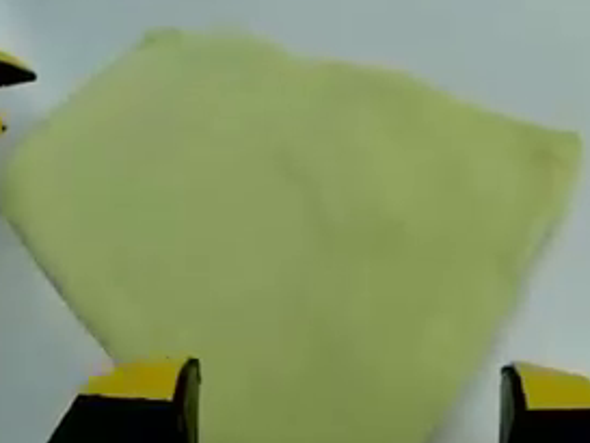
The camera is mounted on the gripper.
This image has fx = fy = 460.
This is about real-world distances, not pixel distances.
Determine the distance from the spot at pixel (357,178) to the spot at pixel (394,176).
That's roughly 0.7 in.

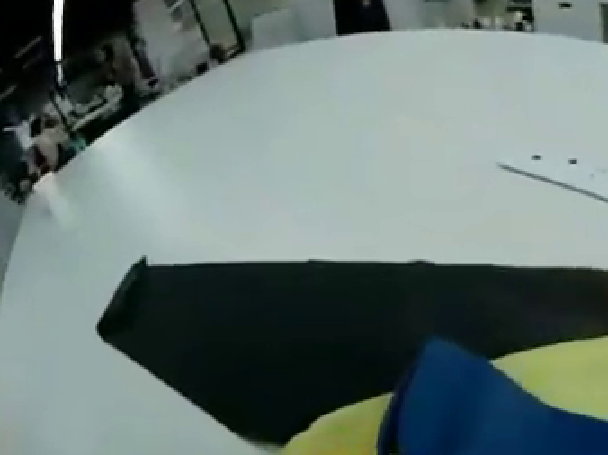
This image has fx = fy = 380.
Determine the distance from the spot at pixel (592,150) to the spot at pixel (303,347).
That's roughly 12.3 in.

